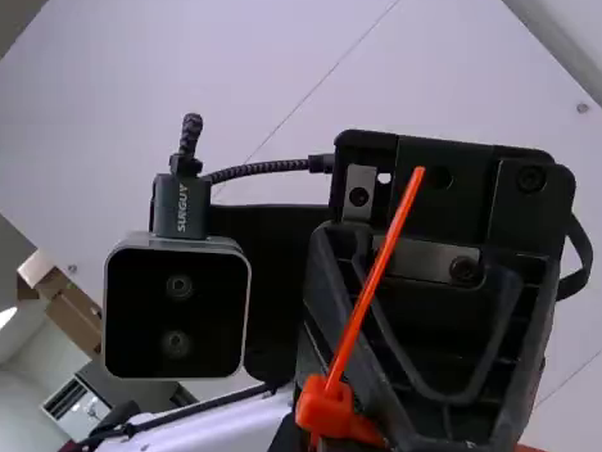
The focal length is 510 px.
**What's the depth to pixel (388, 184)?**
around 0.151 m

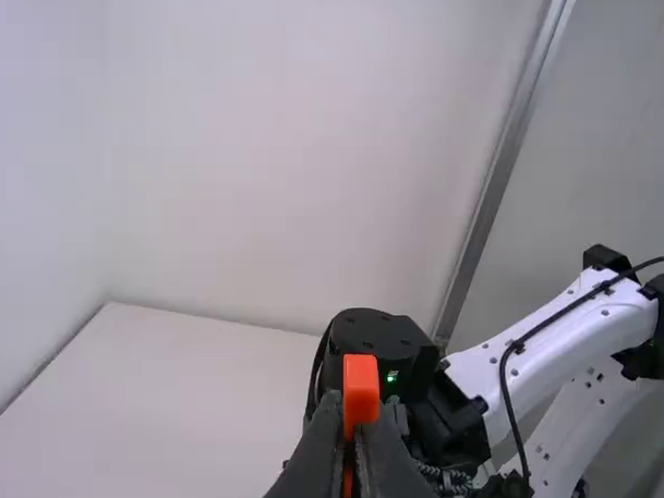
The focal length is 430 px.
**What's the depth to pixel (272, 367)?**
around 0.896 m

